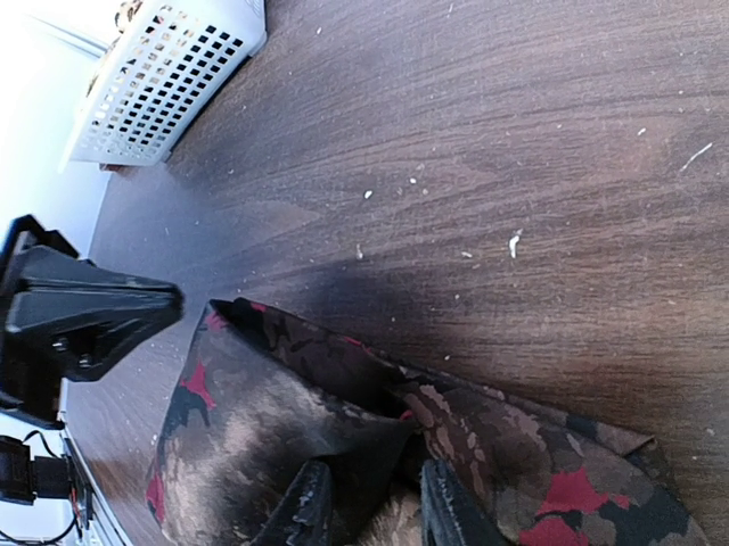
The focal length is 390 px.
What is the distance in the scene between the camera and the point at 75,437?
0.425m

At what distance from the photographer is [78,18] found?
49.8cm

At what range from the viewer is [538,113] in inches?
4.57

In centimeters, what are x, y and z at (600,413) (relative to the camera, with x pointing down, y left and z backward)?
(3.7, -6.0, -8.4)

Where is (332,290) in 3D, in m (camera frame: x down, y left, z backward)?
(0.008, 0.015, -0.155)

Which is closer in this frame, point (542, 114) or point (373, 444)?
point (373, 444)

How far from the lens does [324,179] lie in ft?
0.581

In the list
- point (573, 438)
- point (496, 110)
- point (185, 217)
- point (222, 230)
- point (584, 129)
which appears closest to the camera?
point (573, 438)

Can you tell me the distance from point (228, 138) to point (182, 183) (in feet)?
0.237

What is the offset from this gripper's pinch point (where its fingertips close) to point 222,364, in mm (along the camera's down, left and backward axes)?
(-29, 41, -5)

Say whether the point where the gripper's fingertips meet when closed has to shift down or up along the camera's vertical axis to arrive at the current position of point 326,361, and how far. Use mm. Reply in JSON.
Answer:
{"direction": "up", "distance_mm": 30}

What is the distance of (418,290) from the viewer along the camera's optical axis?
0.427 feet

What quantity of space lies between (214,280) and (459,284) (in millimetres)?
157

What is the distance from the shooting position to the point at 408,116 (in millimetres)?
154

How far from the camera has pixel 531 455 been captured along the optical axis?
0.082 m

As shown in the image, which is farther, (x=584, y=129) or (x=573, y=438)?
(x=584, y=129)

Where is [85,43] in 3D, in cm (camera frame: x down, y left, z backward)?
(-47.8, 59.8, -56.1)

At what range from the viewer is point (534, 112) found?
0.117 m

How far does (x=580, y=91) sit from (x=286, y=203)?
0.470 feet

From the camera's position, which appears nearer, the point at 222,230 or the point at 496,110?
the point at 496,110

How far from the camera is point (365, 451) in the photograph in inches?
3.37

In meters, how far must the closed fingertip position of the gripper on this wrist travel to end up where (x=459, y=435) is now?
0.025

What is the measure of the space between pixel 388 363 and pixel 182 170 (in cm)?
28.4

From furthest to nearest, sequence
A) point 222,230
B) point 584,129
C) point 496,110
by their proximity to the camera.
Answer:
point 222,230
point 496,110
point 584,129

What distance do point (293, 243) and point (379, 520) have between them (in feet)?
0.409

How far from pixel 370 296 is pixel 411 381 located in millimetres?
40

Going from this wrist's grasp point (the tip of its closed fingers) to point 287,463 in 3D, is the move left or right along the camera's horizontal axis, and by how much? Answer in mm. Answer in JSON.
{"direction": "left", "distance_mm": 21}
